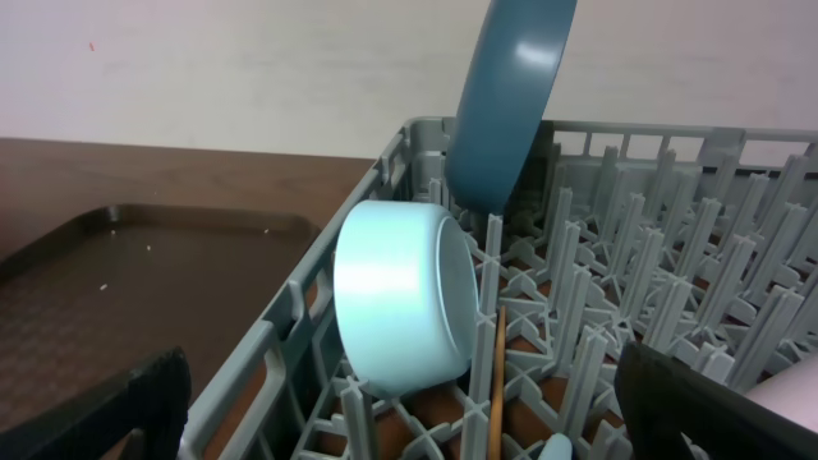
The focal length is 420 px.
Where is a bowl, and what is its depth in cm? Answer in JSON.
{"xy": [403, 294], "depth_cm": 20.1}
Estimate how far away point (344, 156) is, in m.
0.652
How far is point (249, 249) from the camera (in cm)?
43.6
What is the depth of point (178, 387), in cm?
8.4
